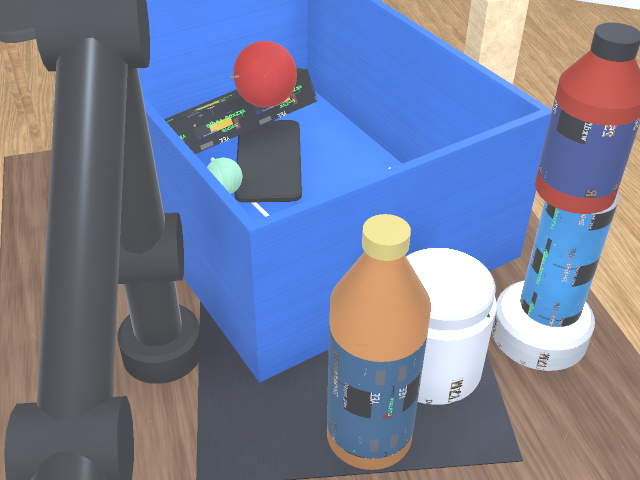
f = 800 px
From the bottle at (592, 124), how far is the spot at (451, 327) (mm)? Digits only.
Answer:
178
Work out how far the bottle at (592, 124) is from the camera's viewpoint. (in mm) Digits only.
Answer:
537
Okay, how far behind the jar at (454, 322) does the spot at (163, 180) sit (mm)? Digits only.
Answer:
115
